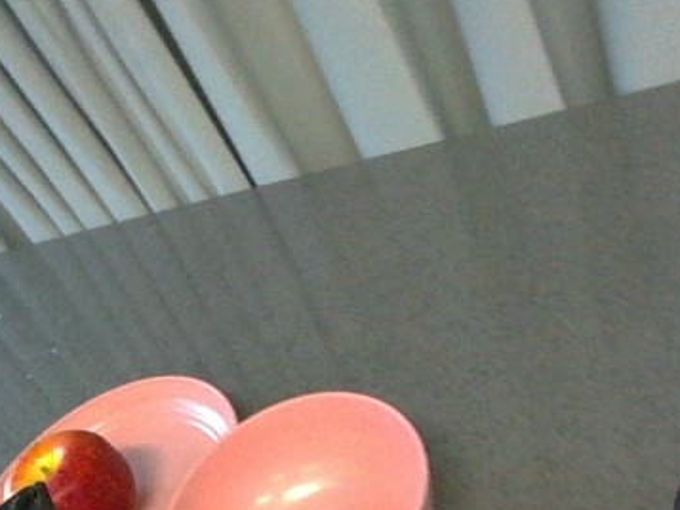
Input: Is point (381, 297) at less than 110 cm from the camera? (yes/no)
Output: yes
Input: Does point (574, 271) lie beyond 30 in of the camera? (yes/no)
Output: no
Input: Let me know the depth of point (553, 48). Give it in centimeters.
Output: Estimated at 66.8 cm.
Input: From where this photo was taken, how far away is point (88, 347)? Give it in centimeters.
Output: About 66.9 cm.
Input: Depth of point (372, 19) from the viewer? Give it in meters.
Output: Looks like 0.666 m.
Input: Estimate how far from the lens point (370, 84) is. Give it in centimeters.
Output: Around 70.7 cm.
